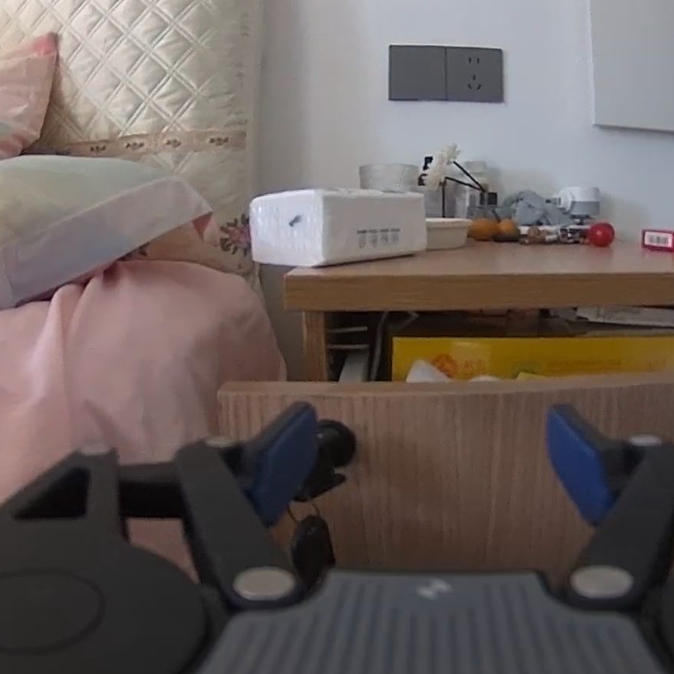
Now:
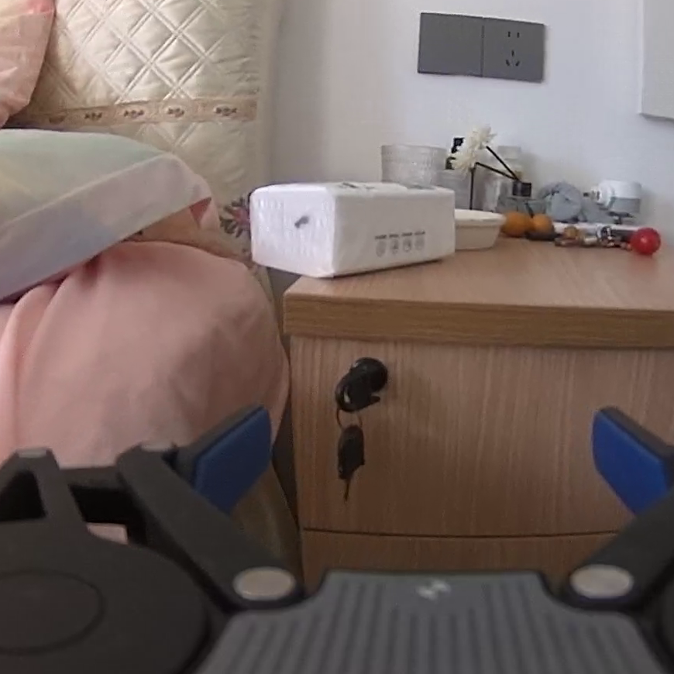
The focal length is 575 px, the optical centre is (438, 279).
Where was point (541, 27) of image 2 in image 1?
[499, 52]
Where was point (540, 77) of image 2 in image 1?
[500, 98]
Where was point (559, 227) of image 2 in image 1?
[524, 229]
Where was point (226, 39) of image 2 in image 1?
[216, 77]
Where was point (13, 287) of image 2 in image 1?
[46, 284]
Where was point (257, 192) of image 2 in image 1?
[255, 201]
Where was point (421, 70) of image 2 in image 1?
[392, 97]
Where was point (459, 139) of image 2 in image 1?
[429, 158]
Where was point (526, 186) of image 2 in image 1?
[492, 195]
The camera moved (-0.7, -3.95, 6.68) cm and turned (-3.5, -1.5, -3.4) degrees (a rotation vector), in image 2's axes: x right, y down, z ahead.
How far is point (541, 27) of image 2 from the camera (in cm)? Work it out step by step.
In image 1: (499, 52)
Lens distortion: too large to triangulate
Depth ≈ 72.8 cm
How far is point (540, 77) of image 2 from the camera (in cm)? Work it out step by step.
In image 1: (500, 98)
Lens distortion: too large to triangulate
Depth ≈ 74.2 cm
